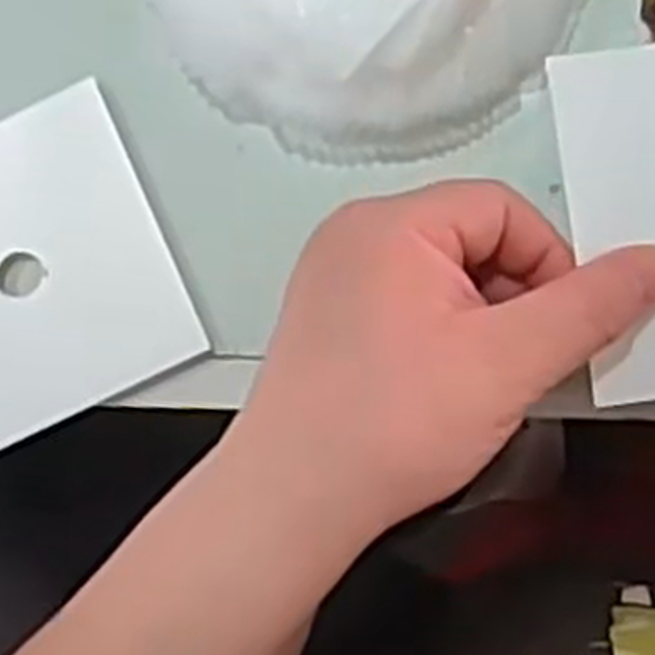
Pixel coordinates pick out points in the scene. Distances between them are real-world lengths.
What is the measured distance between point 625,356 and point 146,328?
161mm

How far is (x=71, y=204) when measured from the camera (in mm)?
438

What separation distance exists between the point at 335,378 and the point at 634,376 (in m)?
0.087

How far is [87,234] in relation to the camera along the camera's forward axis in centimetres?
43.7

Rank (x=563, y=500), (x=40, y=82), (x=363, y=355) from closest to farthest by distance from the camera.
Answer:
(x=363, y=355) < (x=40, y=82) < (x=563, y=500)

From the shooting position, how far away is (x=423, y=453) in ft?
1.030

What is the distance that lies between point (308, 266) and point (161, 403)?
0.113m

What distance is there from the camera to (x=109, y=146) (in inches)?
17.09

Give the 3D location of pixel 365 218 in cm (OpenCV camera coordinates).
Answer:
(1.0, -2.8, 33.5)

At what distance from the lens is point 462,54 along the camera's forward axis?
0.397 meters

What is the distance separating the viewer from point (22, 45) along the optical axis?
0.448 meters

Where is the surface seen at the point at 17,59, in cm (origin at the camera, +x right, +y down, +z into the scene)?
(-10.5, -9.1, 44.8)

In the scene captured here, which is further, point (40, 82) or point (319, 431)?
point (40, 82)

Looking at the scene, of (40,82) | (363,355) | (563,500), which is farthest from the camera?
(563,500)

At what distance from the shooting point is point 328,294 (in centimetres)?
33.6

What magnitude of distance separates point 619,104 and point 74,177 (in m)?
0.183

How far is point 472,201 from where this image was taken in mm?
341

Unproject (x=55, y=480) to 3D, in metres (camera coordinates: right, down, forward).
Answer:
(-0.107, 0.060, 0.525)

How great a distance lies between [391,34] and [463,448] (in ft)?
0.454

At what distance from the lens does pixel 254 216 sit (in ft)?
1.405

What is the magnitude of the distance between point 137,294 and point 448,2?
5.42 inches
